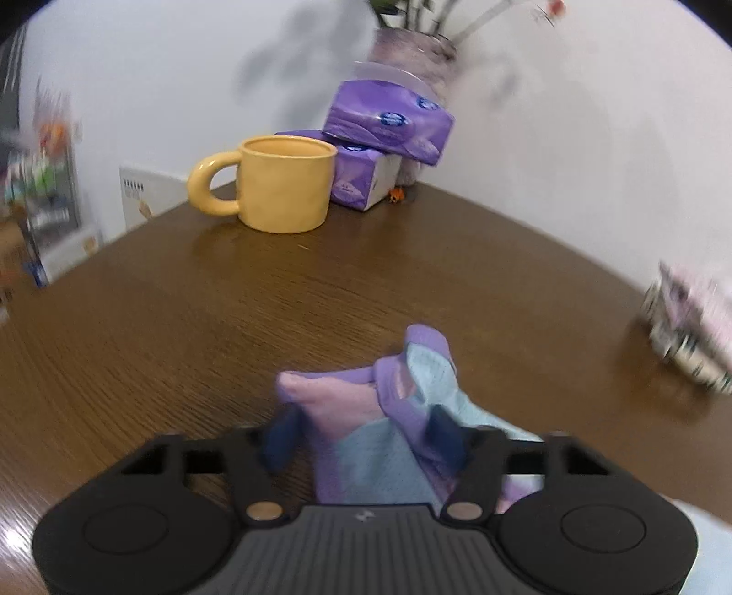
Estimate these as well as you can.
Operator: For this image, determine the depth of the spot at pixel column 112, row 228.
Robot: It's about 0.99 m away.
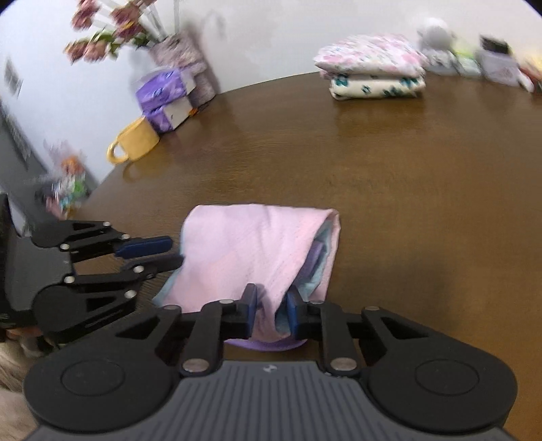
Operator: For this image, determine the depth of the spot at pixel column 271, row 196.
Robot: It's about 0.28 m away.
